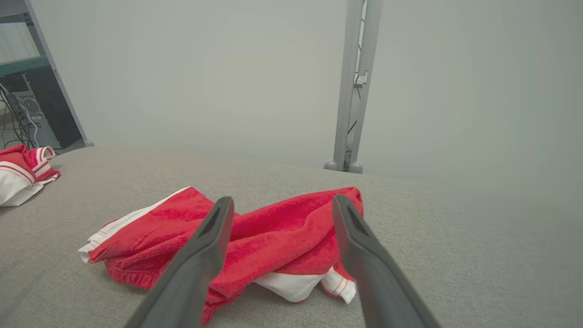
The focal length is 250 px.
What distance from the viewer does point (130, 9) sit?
690 millimetres

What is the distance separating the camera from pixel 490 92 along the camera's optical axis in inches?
23.43

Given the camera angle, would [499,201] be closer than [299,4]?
Yes

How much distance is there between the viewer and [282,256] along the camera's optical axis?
194mm

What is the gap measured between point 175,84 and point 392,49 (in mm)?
624

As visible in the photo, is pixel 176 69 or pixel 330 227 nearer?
pixel 330 227

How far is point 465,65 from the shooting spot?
587mm

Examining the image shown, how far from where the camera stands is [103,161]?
19.70 inches

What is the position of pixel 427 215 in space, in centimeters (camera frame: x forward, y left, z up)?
(34.9, -19.1, -7.3)

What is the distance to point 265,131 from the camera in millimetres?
773

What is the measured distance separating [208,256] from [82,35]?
1023 millimetres

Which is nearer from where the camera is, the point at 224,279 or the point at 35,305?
the point at 224,279

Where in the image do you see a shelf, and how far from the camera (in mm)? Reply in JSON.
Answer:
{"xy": [21, 67], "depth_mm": 1107}

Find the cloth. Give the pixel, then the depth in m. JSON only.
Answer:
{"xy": [285, 205], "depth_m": 0.238}

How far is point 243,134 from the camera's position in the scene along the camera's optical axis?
2.602 feet

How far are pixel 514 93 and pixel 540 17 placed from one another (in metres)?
0.154

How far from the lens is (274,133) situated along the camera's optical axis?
2.525ft

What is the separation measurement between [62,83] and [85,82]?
112 mm

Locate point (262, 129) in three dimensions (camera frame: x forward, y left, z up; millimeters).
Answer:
(772, 92, 109)
